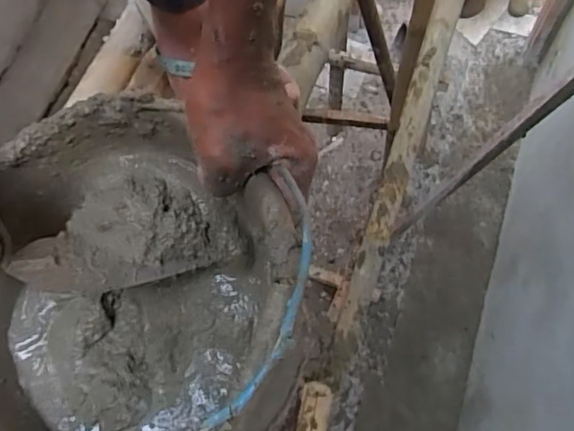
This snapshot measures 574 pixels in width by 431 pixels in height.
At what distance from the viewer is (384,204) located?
1198 millimetres

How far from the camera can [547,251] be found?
1.68 meters

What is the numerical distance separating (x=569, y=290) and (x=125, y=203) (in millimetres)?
1302

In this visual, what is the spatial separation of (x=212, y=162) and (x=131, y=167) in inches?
5.51

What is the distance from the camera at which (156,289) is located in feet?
1.60

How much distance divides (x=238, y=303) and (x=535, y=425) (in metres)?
1.13

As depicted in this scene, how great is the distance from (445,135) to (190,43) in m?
2.34

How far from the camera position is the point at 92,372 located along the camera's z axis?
0.47m

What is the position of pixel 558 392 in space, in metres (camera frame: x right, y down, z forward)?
(0.598, 0.385, 1.233)

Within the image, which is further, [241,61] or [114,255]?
[114,255]

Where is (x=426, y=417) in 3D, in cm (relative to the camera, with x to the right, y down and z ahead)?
(54.6, 78.2, 220.9)

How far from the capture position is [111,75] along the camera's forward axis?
0.68m

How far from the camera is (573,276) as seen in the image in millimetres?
1394

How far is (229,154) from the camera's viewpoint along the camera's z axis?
0.34 m

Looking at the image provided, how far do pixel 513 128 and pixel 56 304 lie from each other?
4.053ft

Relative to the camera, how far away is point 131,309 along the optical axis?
0.50m

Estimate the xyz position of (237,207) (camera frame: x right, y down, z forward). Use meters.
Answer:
(-0.040, -0.008, 0.456)

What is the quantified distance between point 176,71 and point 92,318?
0.29 meters

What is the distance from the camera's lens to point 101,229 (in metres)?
0.44

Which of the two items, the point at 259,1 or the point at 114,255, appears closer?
the point at 259,1
